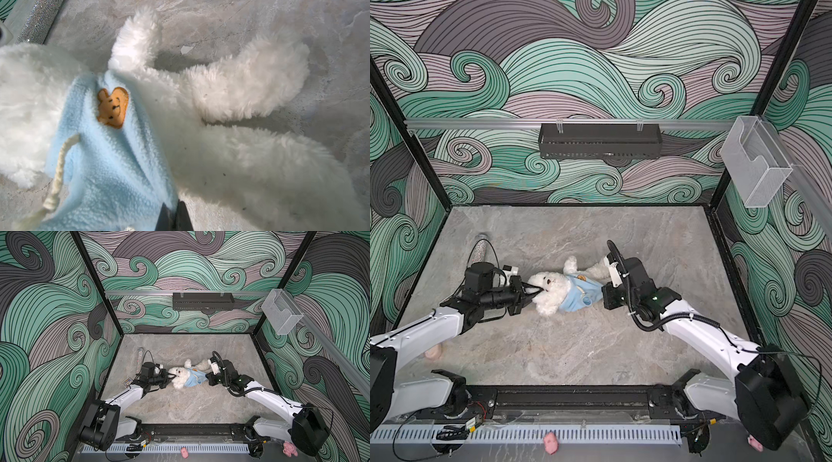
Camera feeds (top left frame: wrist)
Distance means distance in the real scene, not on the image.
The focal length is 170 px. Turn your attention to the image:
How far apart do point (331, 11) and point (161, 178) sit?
0.953ft

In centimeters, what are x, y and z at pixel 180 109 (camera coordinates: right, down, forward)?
(-0.5, -0.6, 16.7)

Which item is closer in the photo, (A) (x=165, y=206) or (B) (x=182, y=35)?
(A) (x=165, y=206)

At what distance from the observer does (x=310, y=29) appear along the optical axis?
0.231m

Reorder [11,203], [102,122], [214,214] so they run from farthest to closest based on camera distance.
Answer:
[11,203], [214,214], [102,122]

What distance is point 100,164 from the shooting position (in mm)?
110

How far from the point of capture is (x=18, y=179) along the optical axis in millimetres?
140

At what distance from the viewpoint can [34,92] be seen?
132mm

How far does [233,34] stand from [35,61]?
242 millimetres

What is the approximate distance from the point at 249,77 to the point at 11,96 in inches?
8.20

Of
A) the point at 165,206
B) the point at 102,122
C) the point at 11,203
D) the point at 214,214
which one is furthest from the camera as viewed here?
the point at 11,203

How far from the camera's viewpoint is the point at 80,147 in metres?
0.116

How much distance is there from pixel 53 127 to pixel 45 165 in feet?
0.092

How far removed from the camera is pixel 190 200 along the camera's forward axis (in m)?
0.209

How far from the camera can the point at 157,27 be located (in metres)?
0.183

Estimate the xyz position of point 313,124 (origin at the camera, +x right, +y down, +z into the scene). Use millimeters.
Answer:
(143, 9, 201)

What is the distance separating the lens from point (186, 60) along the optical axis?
10.32 inches

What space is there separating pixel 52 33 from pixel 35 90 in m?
0.334

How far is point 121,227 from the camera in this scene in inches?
4.18

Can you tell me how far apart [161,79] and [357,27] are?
0.245 metres

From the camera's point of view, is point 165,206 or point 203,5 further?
point 203,5

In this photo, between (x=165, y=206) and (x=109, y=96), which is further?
(x=109, y=96)

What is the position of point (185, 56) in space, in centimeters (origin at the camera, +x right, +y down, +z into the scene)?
(0.0, -8.7, 26.4)
